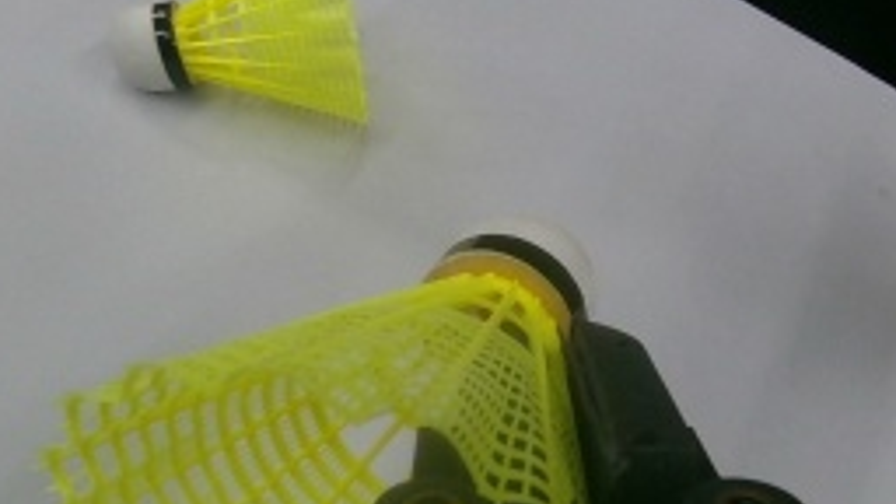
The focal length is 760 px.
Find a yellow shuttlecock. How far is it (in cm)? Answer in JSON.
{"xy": [264, 36], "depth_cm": 23.8}
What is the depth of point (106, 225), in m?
0.22
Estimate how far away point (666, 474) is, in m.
0.07
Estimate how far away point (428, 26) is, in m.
0.31
